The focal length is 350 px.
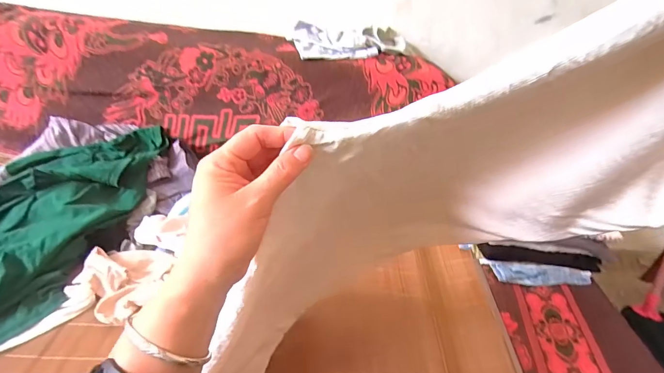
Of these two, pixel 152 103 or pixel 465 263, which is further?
pixel 152 103

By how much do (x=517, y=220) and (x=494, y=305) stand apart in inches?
16.89

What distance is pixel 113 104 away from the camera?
0.947 metres

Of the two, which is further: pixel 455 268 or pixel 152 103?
pixel 152 103

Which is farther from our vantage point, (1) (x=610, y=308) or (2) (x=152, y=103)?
(2) (x=152, y=103)

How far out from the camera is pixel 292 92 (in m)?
0.918

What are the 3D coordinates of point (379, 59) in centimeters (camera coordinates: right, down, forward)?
(12.6, -33.6, 91.6)

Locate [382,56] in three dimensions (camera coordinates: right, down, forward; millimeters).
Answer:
(134, -345, 920)

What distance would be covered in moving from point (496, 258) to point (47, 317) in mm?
880

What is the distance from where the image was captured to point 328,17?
104.4 cm

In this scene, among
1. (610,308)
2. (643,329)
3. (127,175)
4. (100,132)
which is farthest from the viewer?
(643,329)

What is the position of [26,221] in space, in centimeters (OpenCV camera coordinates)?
(-61.9, 7.0, 70.5)

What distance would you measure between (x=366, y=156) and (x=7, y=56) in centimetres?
109.5

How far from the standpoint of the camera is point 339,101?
3.036 feet

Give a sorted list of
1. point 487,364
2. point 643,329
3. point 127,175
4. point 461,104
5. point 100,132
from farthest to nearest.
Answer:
point 643,329 → point 100,132 → point 127,175 → point 487,364 → point 461,104

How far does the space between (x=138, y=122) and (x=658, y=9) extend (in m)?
1.052

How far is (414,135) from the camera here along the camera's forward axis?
27.2cm

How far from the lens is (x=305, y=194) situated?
30.0 centimetres

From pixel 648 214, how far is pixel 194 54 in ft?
2.989

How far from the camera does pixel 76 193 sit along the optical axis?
774 millimetres

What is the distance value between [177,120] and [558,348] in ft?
3.325

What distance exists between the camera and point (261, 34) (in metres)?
0.988

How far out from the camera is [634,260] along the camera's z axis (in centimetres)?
149.6
